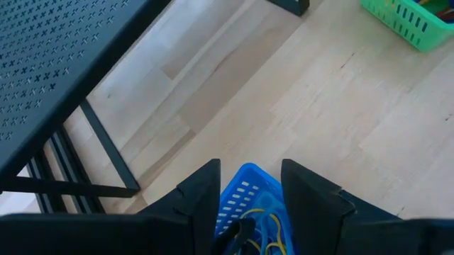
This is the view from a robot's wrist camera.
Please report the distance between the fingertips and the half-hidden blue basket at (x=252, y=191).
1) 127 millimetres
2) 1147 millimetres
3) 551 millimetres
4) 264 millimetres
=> 1
